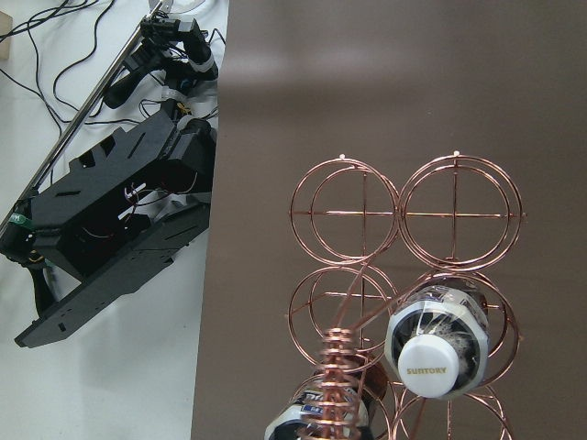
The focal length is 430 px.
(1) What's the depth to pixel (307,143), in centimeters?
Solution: 55.9 cm.
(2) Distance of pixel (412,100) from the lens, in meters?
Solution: 0.520 m.
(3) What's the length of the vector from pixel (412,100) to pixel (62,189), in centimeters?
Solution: 50.1 cm.
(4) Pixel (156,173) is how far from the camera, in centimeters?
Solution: 64.0 cm.
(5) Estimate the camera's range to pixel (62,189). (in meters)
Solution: 0.621 m.
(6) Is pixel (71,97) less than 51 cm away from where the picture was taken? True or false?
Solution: False.
